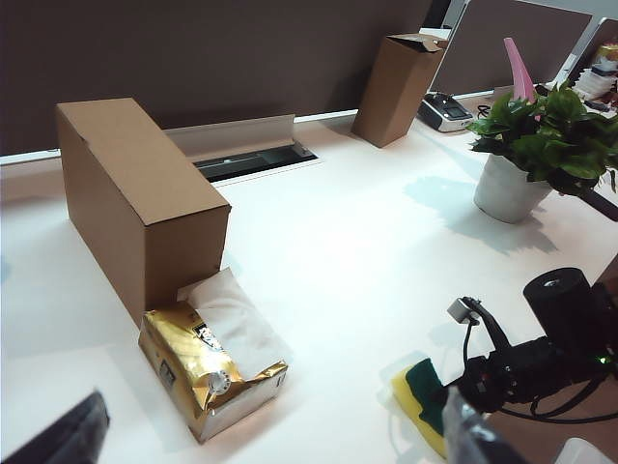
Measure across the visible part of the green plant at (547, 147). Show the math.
Actual size ≈ 20.2 cm
Opposite edges: (529, 181), (577, 94)
Apparent size = √((577 - 529)² + (181 - 94)²) = 99 px
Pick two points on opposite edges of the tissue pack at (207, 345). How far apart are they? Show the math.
Actual size ≈ 14.0 cm
Opposite edges: (180, 301), (249, 414)
Apparent size = √((249 - 180)² + (414 - 301)²) = 132 px
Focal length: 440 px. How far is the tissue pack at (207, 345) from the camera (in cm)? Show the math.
Depth = focal length · actual size / apparent size = 440 · 14.0 / 132 = 46.7 cm
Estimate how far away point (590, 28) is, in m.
2.148
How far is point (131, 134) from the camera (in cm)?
50.2
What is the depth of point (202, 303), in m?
0.486
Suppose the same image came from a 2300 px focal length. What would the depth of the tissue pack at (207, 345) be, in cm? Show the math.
Depth = focal length · actual size / apparent size = 2300 · 14.0 / 132 = 243.9 cm
